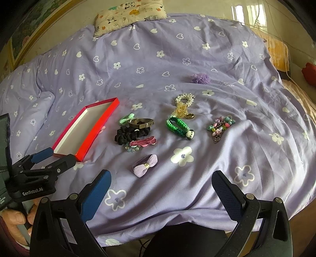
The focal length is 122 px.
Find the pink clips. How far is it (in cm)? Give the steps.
Position in the image: (143, 142)
Edge pixels: (130, 146), (156, 139)
Span in pixels = √((156 - 130)² + (146 - 139)²) = 27 px
Physical span ≈ 6.0 cm
Depth = focal length × physical span / span in pixels = 122 × 6.0 / 27 = 27.1 cm
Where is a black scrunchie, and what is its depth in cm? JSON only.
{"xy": [128, 134], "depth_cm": 28.1}
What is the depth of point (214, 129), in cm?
25.0
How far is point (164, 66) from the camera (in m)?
0.556
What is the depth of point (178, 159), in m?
0.215
